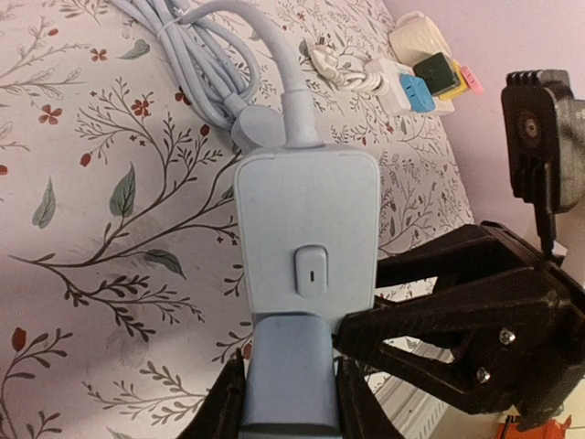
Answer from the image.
distance camera the pale blue power strip at pixel (305, 219)
[mm] No need to be exact. Write numbers in words.
Ninety-one millimetres
distance camera the blue-grey plug at pixel (288, 370)
[mm] No need to be exact. Write numbers in words.
Seventy-nine millimetres
distance camera point (176, 218)
[mm] No need to be exact. Write numbers in words.
One hundred seventy-four millimetres
